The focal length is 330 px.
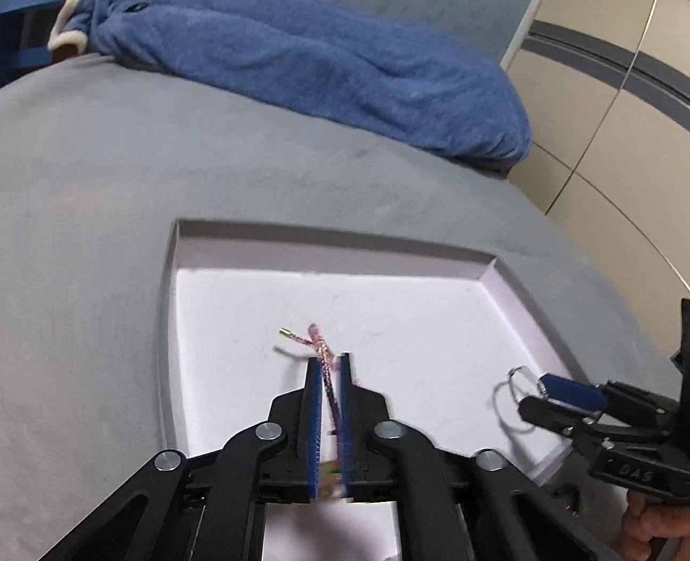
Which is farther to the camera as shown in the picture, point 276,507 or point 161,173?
point 161,173

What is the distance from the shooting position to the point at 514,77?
4.798ft

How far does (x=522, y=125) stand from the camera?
828 mm

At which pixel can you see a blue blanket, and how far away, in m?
(306, 58), 0.649 m

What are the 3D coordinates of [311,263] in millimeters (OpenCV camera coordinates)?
(-23, -12, 223)

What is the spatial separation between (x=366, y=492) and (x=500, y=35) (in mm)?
2200

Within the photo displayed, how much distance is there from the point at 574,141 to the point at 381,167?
4.300ft

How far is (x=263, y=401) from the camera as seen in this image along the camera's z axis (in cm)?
14.6

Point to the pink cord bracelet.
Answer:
(324,354)

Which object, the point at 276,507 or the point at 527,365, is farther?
the point at 527,365

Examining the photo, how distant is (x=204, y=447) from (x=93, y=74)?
68.3cm

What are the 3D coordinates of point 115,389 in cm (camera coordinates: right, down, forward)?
(-10.7, 5.0, 11.8)

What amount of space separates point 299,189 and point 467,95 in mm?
733

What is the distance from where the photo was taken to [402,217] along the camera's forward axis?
0.377 metres

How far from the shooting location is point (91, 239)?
0.173 metres

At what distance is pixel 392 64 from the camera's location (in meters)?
0.779

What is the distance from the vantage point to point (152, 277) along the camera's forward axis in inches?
6.90

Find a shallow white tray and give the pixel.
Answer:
(501,275)

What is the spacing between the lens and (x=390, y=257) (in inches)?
9.83

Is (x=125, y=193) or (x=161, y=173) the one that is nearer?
(x=125, y=193)
